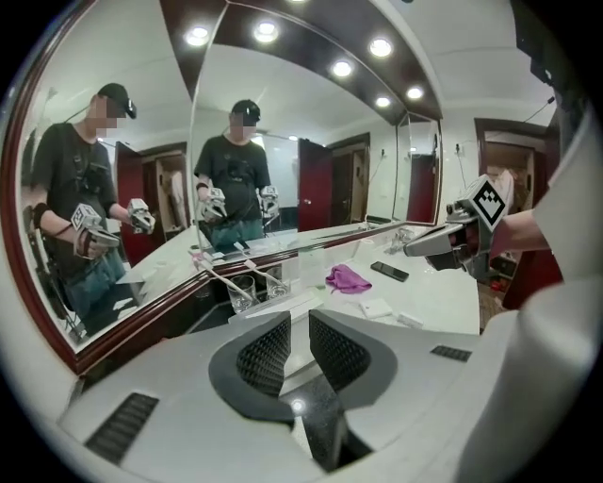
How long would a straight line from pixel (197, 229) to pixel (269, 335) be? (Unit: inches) Close to 13.9 in.
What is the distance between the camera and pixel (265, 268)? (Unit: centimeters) Depth: 44.4 cm.
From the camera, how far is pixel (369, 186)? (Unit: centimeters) 161.4 cm or so.
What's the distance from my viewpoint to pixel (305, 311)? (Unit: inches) The depth is 12.5 in.
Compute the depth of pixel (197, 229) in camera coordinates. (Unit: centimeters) 32.2 cm.
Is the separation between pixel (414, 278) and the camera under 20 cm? Nope
